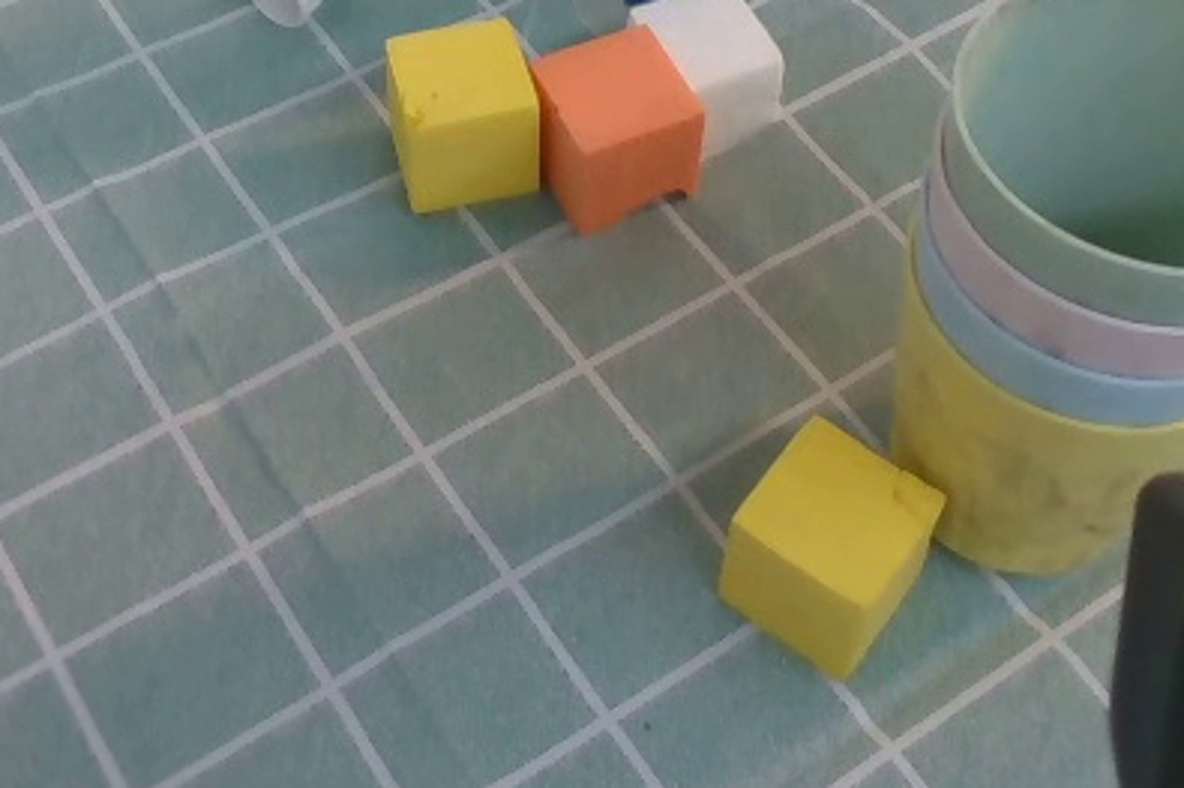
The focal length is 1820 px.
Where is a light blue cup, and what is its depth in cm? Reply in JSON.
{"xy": [1074, 394], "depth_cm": 35.0}
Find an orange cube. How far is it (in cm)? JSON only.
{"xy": [621, 124], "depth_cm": 46.5}
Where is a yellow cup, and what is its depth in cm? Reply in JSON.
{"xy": [1041, 486], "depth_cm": 37.9}
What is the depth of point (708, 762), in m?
0.40
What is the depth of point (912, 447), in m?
0.41
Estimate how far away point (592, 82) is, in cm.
47.3
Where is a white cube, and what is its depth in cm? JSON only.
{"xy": [729, 58], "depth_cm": 49.2}
